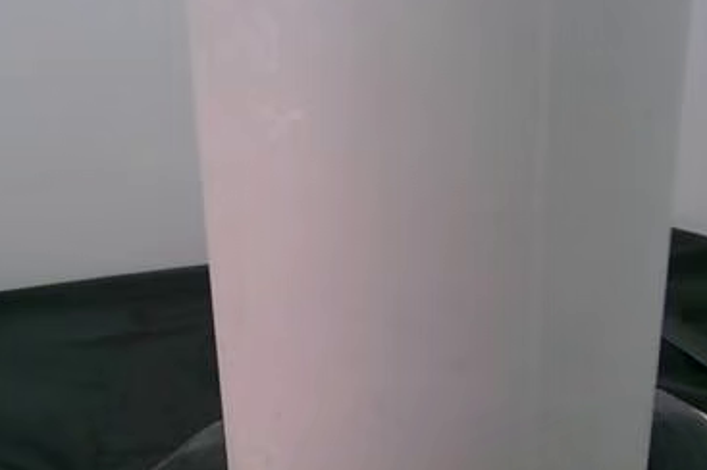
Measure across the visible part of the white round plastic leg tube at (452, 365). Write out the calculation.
Actual size: about 3.4 cm
Edge pixels: (222, 365), (654, 365)
Size in the image = 654 - 222 = 432 px
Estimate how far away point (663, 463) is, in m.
0.068
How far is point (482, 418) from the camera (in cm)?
5.4
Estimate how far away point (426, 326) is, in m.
0.053
